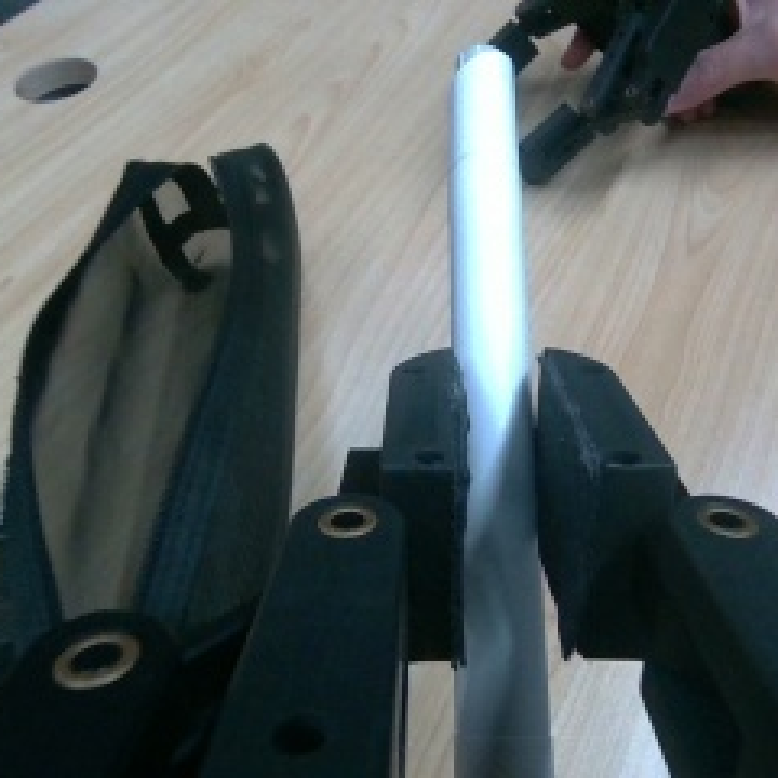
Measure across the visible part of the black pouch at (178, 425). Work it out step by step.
True size ≈ 7.7 cm
Opposite edges: (14, 412), (291, 434)
Size in pixels = √((291 - 14)² + (434 - 412)²) = 278 px
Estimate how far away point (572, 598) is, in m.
0.082
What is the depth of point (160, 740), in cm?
5.6
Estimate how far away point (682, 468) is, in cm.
25.6
